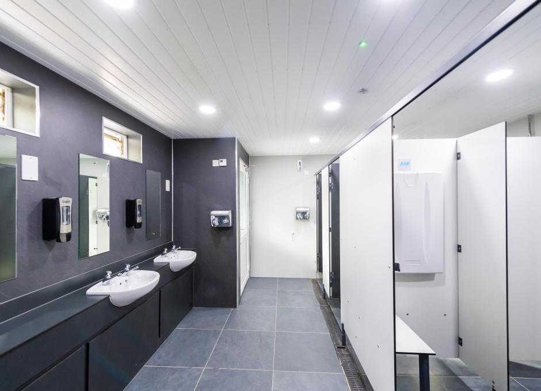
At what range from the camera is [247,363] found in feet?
6.83

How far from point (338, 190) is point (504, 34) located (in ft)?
6.48

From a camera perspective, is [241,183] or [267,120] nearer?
[267,120]

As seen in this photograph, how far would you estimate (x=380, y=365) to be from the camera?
1399 mm

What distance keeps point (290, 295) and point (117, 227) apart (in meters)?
2.89

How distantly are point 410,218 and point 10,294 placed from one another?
122 inches

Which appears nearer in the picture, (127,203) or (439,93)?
(439,93)

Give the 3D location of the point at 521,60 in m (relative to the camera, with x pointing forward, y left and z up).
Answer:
(1.41, -1.78, 0.95)

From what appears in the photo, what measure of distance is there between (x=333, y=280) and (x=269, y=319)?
110 cm

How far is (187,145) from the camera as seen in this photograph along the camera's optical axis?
3.26 m

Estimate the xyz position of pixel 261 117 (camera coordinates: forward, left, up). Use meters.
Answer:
(2.44, 0.11, 0.96)

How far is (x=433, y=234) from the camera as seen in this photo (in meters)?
1.88

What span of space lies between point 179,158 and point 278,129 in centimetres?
169

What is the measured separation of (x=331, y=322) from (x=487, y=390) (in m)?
1.49

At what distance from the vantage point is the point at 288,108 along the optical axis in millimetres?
2186

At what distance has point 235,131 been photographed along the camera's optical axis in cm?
294

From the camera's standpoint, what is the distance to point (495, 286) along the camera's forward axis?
5.02ft

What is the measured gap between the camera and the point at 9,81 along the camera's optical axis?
4.39 ft

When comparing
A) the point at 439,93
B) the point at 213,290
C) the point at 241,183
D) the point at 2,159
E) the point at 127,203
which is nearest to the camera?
the point at 2,159

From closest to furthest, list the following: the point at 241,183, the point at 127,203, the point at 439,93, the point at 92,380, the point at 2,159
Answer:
1. the point at 2,159
2. the point at 92,380
3. the point at 439,93
4. the point at 127,203
5. the point at 241,183

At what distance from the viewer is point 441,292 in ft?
6.33

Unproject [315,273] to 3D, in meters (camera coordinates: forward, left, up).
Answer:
(4.43, -1.01, -1.74)

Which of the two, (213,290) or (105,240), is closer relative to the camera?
(105,240)
